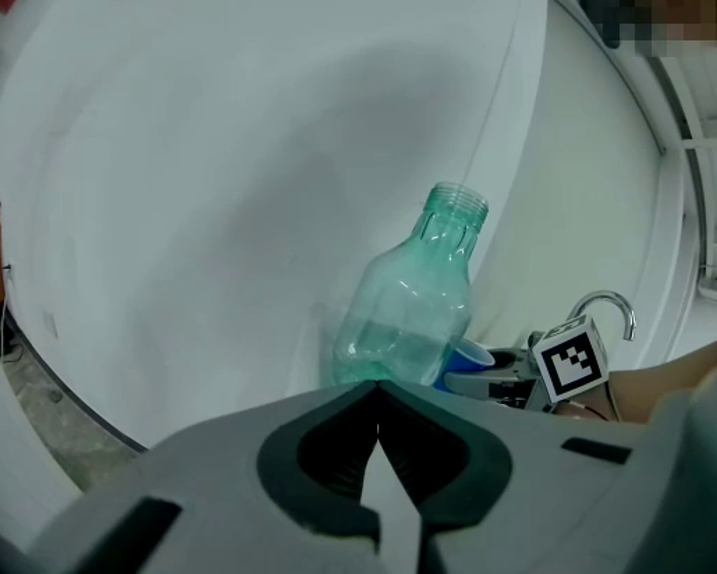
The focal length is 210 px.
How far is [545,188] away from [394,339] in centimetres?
64.5

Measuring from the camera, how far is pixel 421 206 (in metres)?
0.303

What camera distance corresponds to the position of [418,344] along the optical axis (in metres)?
0.199

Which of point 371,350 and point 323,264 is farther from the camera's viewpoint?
point 323,264

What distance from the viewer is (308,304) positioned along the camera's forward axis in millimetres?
330

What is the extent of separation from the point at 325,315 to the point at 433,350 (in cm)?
17.7

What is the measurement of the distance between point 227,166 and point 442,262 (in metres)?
0.335

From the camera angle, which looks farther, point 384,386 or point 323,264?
point 323,264

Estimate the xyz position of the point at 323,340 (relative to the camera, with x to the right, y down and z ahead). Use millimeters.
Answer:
(-45, 69, 264)

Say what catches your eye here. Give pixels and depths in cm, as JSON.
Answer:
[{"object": "bottle", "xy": [408, 298], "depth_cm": 18.6}]

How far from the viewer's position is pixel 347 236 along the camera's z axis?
309 millimetres

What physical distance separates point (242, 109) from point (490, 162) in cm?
41.7

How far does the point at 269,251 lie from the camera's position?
0.309m

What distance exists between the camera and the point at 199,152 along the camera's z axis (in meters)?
0.259

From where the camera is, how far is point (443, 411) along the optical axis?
0.073 meters

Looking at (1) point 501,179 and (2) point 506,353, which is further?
(1) point 501,179

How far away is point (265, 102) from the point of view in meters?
0.246

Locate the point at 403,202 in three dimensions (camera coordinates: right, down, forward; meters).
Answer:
(0.067, -0.128, 0.300)
